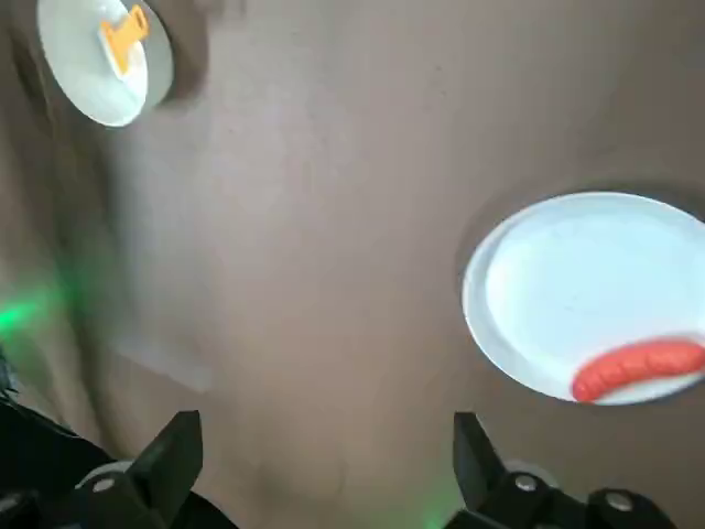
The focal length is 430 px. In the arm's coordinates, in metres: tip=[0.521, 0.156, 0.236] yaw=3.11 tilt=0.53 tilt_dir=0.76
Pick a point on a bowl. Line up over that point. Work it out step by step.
Bowl: pixel (105, 66)
Spot straight below the gripper: (453, 210)
Gap right in the picture: about -0.342 m
Gap up in the picture: about 0.103 m
Picture right, in the arm's axes = (cos(yaw), sin(yaw)) = (cos(3.11), sin(3.11)) = (-1.000, 0.032)
Picture up, in the arm's axes = (-sin(yaw), cos(yaw)) = (-0.032, -1.000)
Move = gap right * picture right + gap up * picture up = -0.342 * (-1.000, 0.032) + 0.103 * (-0.032, -1.000) = (0.339, -0.114) m
Goal = tip + move = (0.521, 0.156) + (0.339, -0.114) = (0.860, 0.042) m
Distance to move = sqrt(0.339^2 + (-0.114)^2) = 0.358 m
Lined up to begin with (within 0.02 m)? 0.358 >= 0.02, so no
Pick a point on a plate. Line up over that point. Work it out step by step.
Plate: pixel (584, 288)
Spot straight below the gripper: (453, 210)
Gap right in the picture: about 0.107 m
Gap up in the picture: about -0.047 m
Picture right, in the arm's axes = (cos(yaw), sin(yaw)) = (cos(3.11), sin(3.11)) = (-1.000, 0.032)
Picture up, in the arm's axes = (-sin(yaw), cos(yaw)) = (-0.032, -1.000)
Move = gap right * picture right + gap up * picture up = 0.107 * (-1.000, 0.032) + (-0.047) * (-0.032, -1.000) = (-0.105, 0.050) m
Goal = tip + move = (0.521, 0.156) + (-0.105, 0.050) = (0.416, 0.206) m
Distance to move = sqrt((-0.105)^2 + 0.050^2) = 0.116 m
Lined up to begin with (within 0.02 m)? 0.116 >= 0.02, so no
